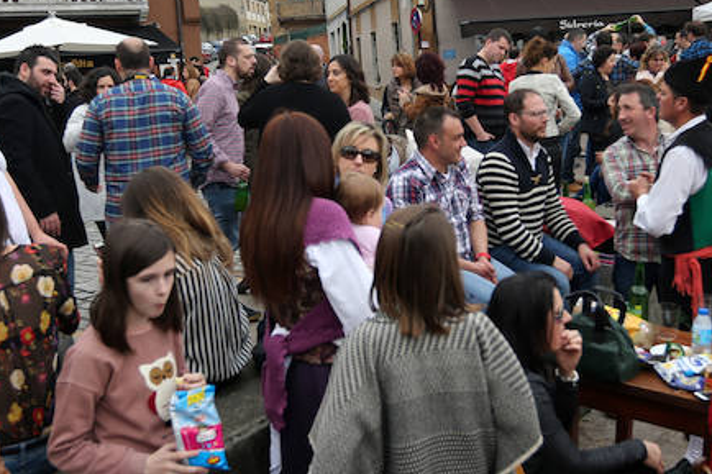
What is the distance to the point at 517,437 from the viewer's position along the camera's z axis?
2.30 metres

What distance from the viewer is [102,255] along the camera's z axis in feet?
7.76

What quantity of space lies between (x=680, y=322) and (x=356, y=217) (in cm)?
218

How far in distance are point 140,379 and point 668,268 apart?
318 centimetres

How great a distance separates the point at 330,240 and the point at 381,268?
492 millimetres

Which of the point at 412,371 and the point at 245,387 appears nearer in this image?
the point at 412,371

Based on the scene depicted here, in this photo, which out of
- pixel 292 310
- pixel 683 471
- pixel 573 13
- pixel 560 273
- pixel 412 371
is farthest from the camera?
pixel 573 13

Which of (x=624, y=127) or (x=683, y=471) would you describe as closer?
(x=683, y=471)

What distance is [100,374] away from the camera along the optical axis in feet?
7.34

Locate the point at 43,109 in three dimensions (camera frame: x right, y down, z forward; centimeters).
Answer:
(-208, -86, 525)

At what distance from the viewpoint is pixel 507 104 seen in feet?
14.8

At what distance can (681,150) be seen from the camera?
156 inches

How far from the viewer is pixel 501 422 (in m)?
2.31

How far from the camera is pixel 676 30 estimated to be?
20.1 m

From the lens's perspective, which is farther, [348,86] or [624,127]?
[348,86]

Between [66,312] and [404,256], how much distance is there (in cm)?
119

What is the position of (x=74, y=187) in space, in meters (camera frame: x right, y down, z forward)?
(-1.90, -0.34, 5.33)

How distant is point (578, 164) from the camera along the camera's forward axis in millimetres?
11358

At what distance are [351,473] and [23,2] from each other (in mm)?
18260

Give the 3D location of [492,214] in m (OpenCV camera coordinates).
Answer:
(0.82, -0.14, 4.54)

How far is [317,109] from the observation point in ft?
16.9

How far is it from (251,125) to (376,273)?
3338mm

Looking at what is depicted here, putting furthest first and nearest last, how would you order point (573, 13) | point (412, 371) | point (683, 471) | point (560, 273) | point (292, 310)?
point (573, 13) → point (560, 273) → point (683, 471) → point (292, 310) → point (412, 371)
